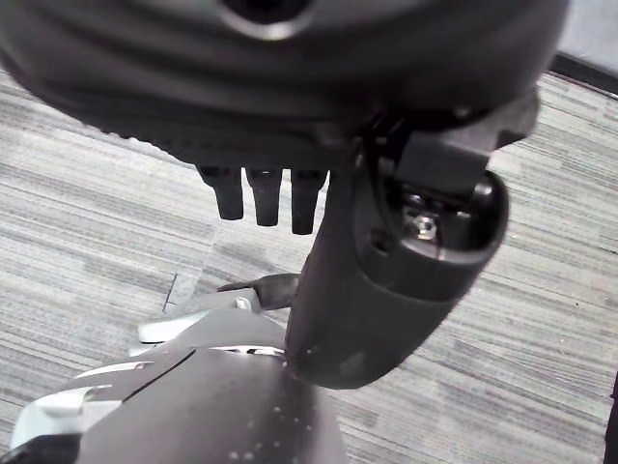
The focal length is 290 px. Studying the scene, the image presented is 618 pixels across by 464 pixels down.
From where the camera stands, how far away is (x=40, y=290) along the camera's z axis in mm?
575

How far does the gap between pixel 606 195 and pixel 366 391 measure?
2.602 feet

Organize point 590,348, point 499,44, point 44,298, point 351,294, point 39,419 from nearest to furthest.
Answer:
point 499,44
point 351,294
point 39,419
point 44,298
point 590,348

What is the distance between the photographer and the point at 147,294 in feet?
1.95

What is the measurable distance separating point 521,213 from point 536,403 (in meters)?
0.45

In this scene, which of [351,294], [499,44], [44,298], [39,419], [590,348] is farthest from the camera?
[590,348]

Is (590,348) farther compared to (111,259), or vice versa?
(590,348)

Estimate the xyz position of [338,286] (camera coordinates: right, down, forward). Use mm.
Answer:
(7, 10, 65)

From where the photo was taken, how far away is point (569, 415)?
687 millimetres

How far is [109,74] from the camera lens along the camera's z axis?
4.7cm

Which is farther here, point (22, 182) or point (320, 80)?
point (22, 182)

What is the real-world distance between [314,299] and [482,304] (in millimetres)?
743

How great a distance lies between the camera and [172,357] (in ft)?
0.48

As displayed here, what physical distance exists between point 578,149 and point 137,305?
1121mm

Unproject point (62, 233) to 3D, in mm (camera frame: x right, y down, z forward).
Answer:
(-498, -18, 589)

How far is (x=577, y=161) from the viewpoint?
2.433 ft

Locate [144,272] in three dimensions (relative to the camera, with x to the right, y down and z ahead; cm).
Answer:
(-33.7, 6.1, 59.8)

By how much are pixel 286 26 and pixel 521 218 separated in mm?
858

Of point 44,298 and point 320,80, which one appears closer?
point 320,80

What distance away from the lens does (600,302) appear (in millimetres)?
717

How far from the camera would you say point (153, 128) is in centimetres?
5.2

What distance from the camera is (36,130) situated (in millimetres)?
605

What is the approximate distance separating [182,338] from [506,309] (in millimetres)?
755
